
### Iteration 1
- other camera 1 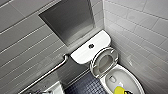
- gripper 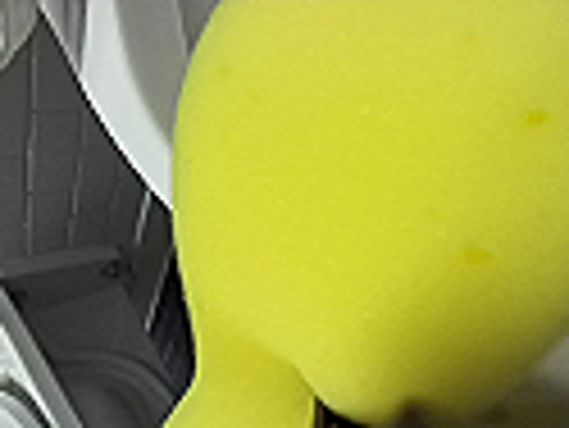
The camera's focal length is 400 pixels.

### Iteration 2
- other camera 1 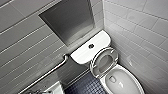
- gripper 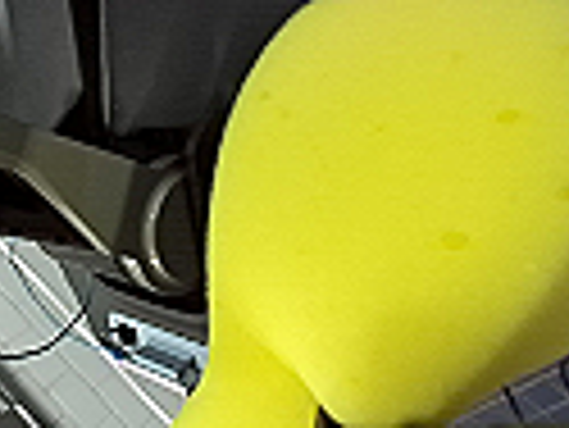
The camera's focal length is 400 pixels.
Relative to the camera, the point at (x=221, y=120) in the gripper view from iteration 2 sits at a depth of 33 cm.
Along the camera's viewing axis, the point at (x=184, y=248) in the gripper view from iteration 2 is 34 cm out.
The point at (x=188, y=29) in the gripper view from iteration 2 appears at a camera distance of 39 cm.
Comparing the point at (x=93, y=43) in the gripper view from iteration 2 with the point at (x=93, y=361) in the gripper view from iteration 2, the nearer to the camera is the point at (x=93, y=43) in the gripper view from iteration 2.
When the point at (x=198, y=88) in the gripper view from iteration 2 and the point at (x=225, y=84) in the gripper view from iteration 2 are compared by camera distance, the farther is the point at (x=198, y=88) in the gripper view from iteration 2.
